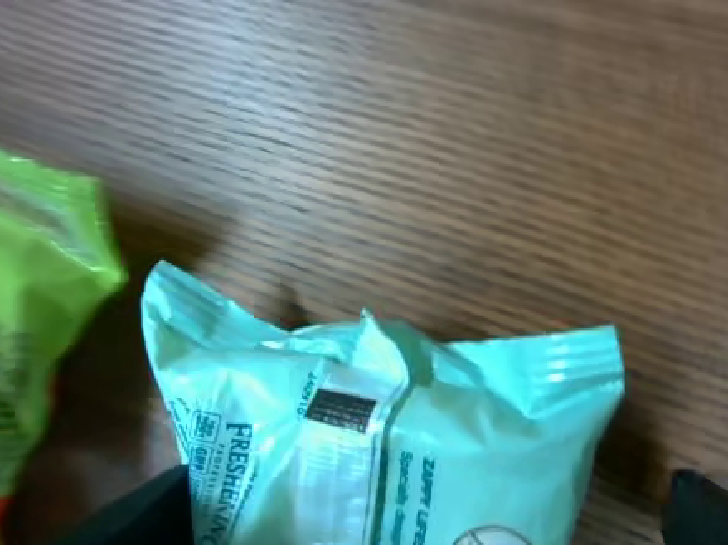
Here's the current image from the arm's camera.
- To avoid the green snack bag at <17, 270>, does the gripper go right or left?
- right
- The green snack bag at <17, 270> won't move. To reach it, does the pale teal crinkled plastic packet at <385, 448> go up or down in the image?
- up
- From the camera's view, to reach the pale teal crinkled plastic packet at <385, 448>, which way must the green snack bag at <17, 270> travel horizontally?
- right
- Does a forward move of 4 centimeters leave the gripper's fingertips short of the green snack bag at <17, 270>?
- nope
